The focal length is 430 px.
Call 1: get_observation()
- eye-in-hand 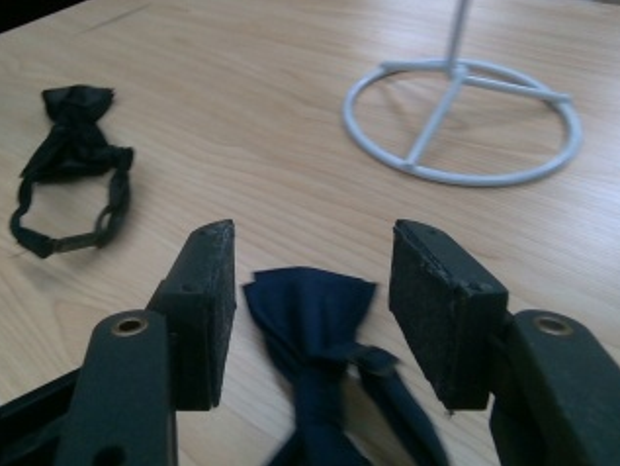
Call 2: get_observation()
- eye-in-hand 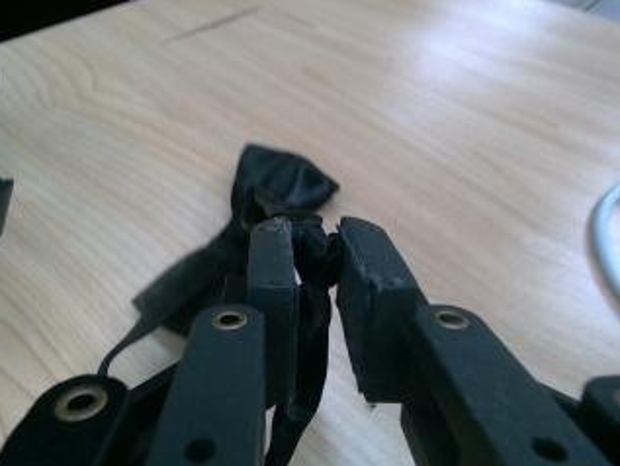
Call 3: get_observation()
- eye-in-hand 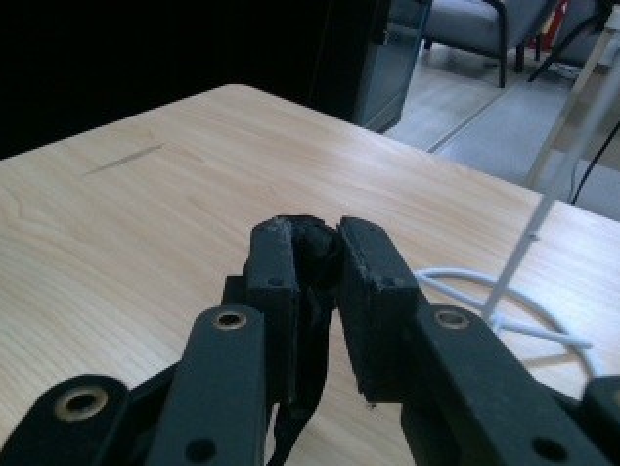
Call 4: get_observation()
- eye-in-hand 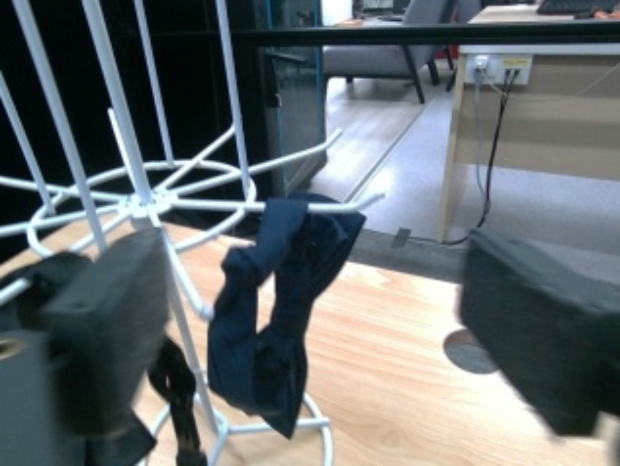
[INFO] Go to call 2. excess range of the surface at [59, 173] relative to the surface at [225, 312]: 0.124 meters
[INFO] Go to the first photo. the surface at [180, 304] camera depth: 0.070 meters
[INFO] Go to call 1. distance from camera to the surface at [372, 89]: 0.295 meters
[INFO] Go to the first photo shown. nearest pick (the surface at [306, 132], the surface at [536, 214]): the surface at [536, 214]
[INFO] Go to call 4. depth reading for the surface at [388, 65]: 3.025 meters
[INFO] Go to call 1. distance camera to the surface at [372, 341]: 0.165 meters
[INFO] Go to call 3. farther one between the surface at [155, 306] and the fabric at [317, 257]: the surface at [155, 306]
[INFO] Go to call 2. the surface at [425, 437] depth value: 0.070 meters
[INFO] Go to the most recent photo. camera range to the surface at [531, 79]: 1.224 meters
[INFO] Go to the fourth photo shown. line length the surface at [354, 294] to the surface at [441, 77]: 3.612 meters
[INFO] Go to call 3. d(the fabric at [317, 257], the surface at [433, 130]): 2.281 meters
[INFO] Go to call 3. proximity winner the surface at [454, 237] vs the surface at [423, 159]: the surface at [454, 237]
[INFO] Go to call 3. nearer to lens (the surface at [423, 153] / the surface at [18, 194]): the surface at [18, 194]
